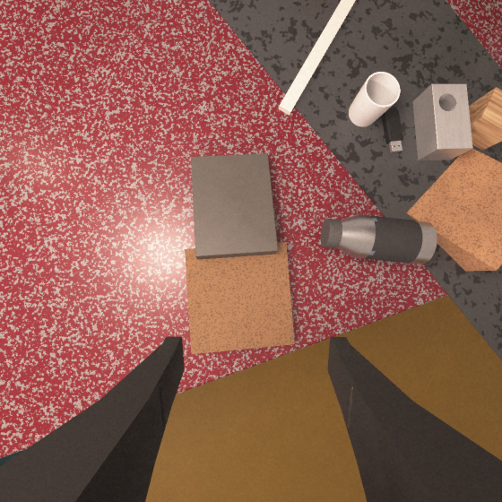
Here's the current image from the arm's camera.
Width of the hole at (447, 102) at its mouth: 0.8 inches
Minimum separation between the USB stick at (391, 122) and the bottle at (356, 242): 3.2 inches
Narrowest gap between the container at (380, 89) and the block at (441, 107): 1.8 inches
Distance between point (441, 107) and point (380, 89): 3.1 inches
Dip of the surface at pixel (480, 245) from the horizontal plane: 23 degrees
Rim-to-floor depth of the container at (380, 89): 1.6 inches
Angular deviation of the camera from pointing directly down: 6 degrees
